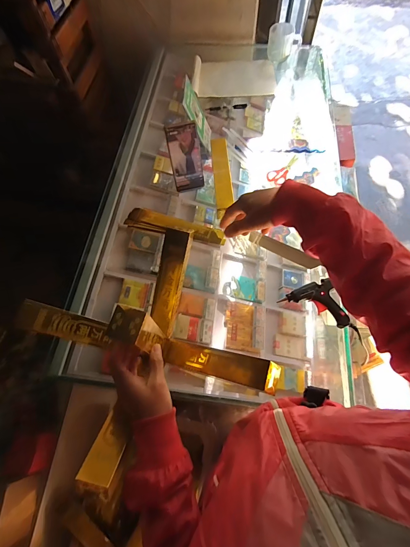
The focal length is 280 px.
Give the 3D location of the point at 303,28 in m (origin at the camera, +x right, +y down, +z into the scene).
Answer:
(0.344, -0.856, 0.977)

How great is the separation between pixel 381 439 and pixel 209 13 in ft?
3.99

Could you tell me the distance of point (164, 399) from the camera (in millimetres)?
383

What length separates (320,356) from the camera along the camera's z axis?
0.71 metres

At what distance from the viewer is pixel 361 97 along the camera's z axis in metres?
1.95

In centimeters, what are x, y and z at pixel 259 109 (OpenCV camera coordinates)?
(19.9, -59.5, 101.5)

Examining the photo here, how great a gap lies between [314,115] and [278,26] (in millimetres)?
322

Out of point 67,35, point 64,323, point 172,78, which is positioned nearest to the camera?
point 64,323

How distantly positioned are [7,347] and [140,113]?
738mm

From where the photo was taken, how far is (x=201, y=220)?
0.79 m

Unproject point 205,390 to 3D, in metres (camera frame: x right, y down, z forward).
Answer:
(0.002, 0.265, 0.635)

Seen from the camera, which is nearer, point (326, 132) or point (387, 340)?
point (387, 340)

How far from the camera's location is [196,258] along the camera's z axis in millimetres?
740

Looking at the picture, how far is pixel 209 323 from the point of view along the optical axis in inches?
26.77

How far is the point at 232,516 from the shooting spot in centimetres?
23.3

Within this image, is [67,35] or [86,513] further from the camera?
[67,35]

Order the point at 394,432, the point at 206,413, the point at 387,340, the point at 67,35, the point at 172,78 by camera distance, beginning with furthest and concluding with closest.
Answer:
the point at 206,413 → the point at 172,78 → the point at 67,35 → the point at 387,340 → the point at 394,432

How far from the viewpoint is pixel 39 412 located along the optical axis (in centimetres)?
75.0

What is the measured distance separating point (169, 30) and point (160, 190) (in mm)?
629

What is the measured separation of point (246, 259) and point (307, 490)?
0.60m

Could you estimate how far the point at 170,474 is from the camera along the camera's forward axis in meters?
0.34

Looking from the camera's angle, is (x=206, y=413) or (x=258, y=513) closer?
(x=258, y=513)

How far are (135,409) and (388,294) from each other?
0.34m
